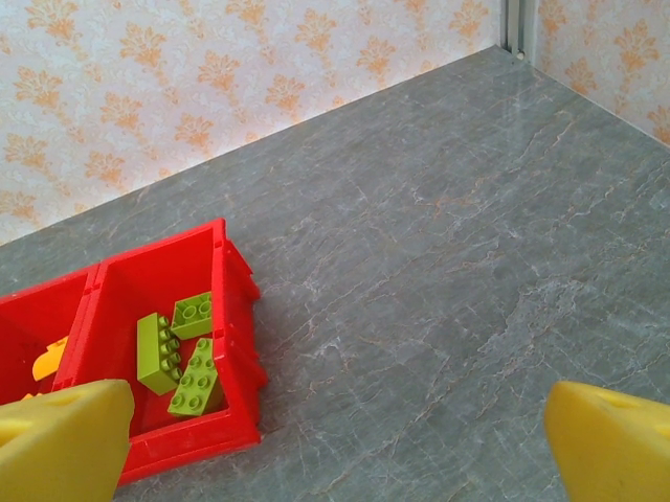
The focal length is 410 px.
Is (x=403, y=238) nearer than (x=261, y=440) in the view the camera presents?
No

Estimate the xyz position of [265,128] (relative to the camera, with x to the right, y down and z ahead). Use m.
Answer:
(-0.111, -0.179, 0.611)

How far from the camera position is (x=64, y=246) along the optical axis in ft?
1.811

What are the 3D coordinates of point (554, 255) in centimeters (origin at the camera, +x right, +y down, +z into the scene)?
(17.5, 0.7, 33.1)

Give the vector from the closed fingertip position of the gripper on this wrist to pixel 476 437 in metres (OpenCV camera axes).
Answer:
(0.087, 0.086, 0.166)

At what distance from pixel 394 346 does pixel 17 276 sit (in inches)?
20.38

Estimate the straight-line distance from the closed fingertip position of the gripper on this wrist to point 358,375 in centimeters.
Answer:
22.5

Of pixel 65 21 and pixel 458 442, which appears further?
pixel 65 21

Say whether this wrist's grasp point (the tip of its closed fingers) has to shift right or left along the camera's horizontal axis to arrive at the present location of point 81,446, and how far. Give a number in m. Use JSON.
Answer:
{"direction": "left", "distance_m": 0.048}

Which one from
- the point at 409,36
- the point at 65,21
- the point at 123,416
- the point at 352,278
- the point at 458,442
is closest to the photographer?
the point at 123,416

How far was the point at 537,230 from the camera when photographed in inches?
13.86

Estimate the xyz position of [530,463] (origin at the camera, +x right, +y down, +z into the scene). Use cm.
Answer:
(11.4, 12.9, 24.2)

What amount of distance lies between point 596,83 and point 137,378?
1.985 feet

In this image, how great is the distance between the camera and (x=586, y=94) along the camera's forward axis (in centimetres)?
52.9

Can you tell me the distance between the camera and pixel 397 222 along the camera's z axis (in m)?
0.405

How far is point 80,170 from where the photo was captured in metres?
0.586

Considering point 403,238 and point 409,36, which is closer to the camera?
point 403,238

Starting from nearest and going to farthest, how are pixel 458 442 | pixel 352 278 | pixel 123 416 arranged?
1. pixel 123 416
2. pixel 458 442
3. pixel 352 278

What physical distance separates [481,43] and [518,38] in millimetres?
52

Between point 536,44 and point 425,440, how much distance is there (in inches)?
22.69

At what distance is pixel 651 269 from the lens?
0.984ft

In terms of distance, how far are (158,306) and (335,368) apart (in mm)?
188

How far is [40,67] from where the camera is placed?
0.495 m

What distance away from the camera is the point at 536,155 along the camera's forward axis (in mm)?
413

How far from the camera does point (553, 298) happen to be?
307mm

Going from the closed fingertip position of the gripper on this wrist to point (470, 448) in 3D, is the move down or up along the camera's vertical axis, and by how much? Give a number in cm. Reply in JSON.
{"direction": "down", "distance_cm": 9.1}

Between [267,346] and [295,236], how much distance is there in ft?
0.417
